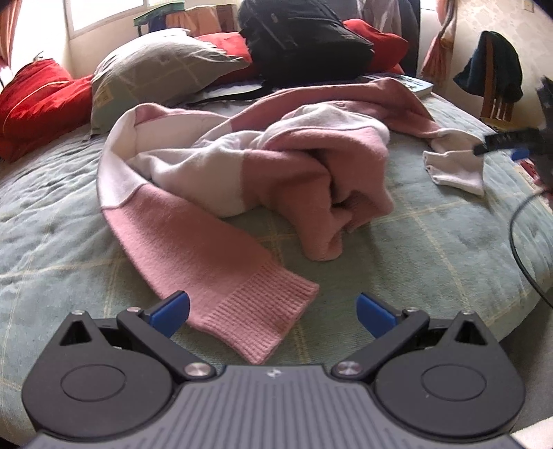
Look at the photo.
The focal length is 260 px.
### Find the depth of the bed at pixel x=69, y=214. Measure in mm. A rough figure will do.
278

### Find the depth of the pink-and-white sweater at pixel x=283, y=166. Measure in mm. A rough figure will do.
217

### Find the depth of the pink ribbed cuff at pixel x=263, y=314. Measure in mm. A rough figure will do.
174

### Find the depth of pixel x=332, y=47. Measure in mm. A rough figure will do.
520

